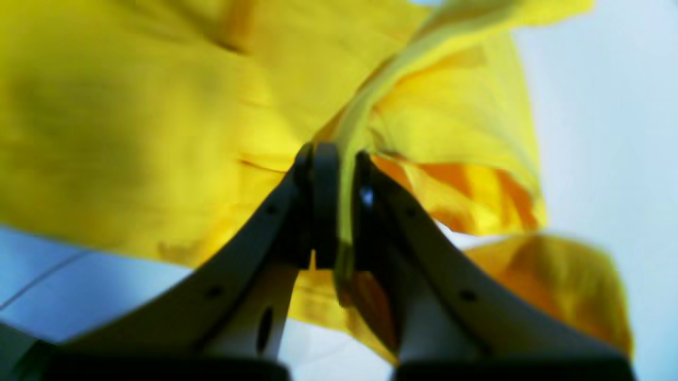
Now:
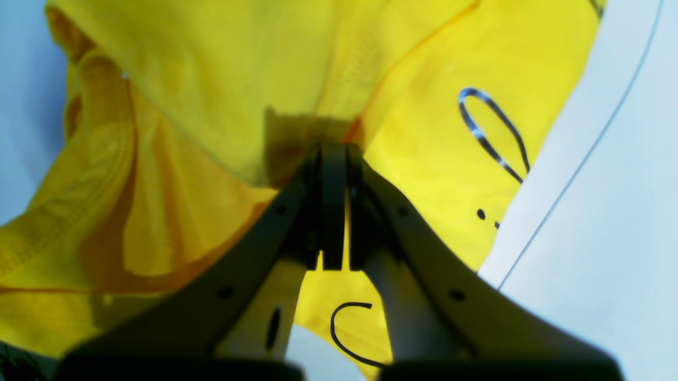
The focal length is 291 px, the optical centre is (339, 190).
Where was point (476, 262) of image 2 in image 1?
hidden
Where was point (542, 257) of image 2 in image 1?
hidden
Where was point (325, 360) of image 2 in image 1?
hidden
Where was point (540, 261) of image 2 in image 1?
hidden
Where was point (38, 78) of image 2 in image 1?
out of view
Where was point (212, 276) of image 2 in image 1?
on the gripper
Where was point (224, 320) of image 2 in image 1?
on the gripper
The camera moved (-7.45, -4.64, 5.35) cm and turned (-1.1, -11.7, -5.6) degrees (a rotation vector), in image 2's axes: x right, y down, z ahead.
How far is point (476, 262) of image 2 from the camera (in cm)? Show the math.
In image 1: hidden, so can't triangulate
Estimated depth ≈ 17.8 cm
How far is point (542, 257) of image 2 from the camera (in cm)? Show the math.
In image 1: hidden, so can't triangulate
Estimated depth ≈ 17.6 cm
